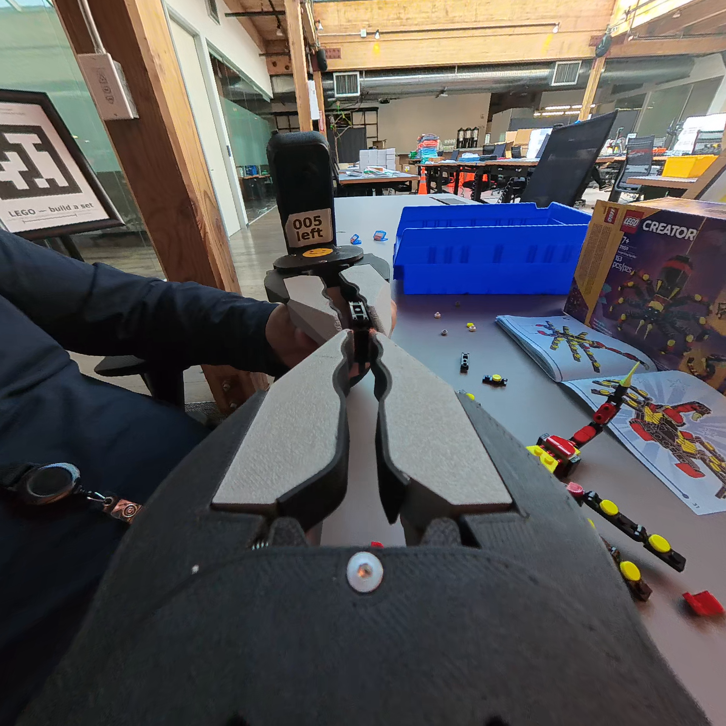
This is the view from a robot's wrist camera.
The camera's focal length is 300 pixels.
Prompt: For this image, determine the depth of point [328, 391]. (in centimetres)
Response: 9.6 centimetres from the camera.

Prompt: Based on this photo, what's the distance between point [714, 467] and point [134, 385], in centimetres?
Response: 194.3 centimetres

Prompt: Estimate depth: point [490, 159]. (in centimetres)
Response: It's roughly 425.6 centimetres from the lens.

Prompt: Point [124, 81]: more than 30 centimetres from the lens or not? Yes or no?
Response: yes

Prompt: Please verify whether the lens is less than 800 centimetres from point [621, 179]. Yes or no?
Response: yes

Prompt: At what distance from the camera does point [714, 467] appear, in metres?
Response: I'd say 0.212 metres.

